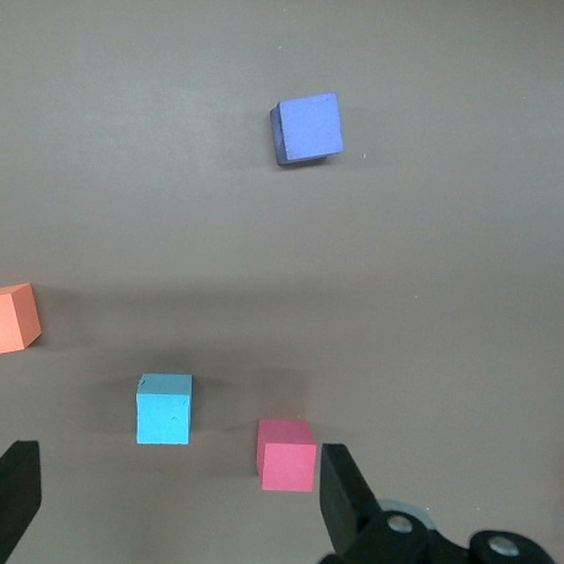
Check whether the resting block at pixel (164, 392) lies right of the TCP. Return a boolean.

False

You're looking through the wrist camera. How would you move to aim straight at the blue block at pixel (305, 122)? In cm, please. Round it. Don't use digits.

Right by ten centimetres and up by nineteen centimetres

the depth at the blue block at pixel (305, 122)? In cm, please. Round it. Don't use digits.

Forty-seven centimetres

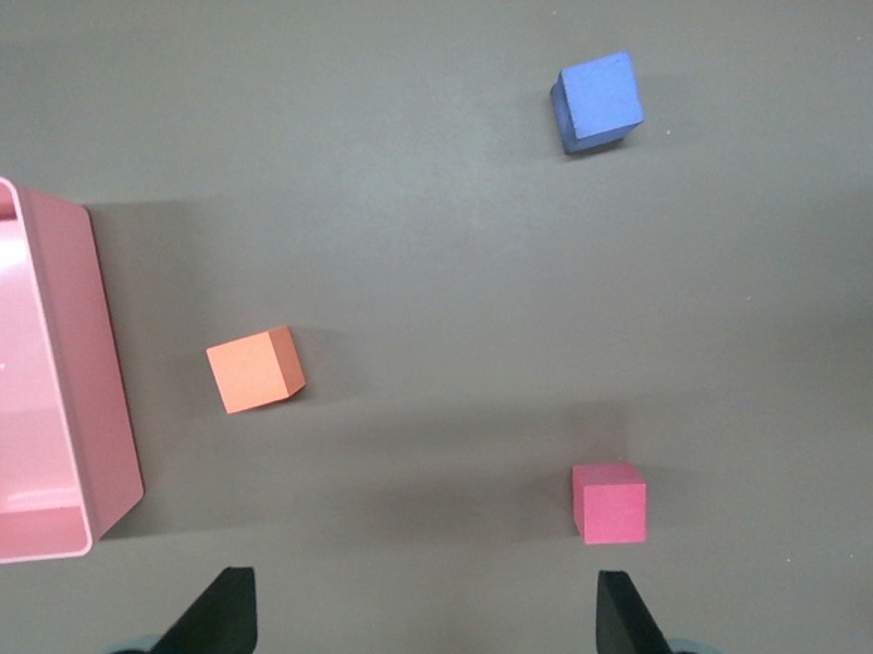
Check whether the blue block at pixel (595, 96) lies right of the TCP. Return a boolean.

True

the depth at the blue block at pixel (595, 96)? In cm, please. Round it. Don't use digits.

Forty-eight centimetres

